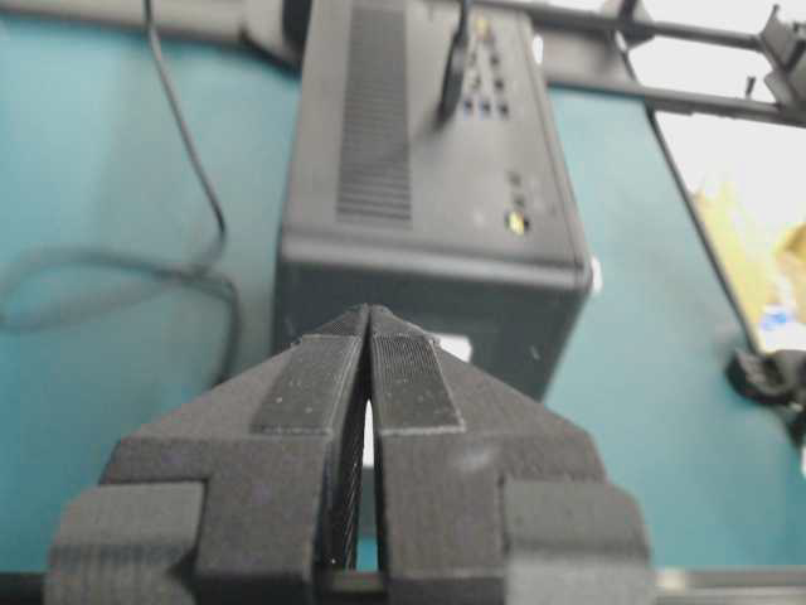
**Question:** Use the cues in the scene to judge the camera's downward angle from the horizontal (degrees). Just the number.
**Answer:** 44

